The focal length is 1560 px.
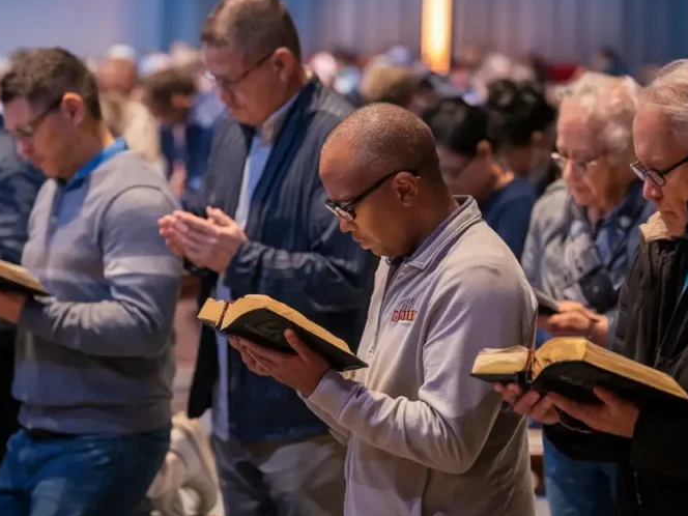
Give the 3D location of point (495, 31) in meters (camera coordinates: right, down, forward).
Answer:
(1.80, -2.68, 18.46)

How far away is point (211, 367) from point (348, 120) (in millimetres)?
1318

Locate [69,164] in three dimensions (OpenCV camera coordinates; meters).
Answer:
(-0.78, -0.27, 4.40)

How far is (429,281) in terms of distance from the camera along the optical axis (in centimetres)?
301

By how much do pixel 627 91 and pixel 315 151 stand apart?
910mm

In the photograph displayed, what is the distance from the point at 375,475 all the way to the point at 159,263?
1.38 metres

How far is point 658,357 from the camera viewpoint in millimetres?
2852

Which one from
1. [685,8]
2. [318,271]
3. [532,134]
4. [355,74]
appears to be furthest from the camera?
[685,8]

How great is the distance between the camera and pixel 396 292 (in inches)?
122

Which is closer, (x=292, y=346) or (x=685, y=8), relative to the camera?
(x=292, y=346)

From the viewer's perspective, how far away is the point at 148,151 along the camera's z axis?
30.3 ft

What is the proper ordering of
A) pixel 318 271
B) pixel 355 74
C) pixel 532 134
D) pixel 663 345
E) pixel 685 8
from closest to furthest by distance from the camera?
pixel 663 345 → pixel 318 271 → pixel 532 134 → pixel 355 74 → pixel 685 8

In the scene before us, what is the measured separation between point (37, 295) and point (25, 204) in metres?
1.27

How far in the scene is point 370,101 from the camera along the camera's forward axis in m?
7.07

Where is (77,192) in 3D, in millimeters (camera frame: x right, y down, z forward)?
(-744, -184, 4322)

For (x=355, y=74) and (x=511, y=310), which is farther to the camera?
(x=355, y=74)

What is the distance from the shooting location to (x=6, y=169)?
5446 millimetres

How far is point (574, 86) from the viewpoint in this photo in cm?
447

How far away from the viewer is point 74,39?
1763cm

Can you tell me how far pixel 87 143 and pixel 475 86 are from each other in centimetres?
889

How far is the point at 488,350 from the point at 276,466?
5.00 feet

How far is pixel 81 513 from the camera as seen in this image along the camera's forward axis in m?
4.21

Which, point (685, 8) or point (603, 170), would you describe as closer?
point (603, 170)
